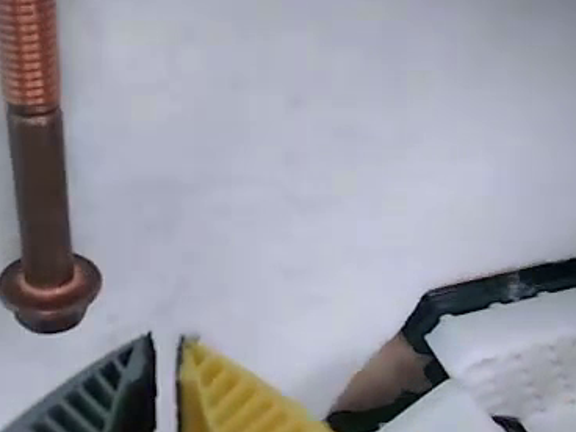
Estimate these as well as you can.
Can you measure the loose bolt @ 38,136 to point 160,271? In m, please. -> ~0.05 metres
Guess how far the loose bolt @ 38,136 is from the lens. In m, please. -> ~0.13 metres
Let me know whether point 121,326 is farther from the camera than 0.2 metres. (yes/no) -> No
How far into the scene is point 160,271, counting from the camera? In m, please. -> ~0.17 metres
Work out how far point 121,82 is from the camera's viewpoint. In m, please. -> ~0.14 metres
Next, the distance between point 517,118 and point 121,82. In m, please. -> ~0.10 metres
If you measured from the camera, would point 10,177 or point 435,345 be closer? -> Point 10,177
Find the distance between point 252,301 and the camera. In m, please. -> ~0.18 metres
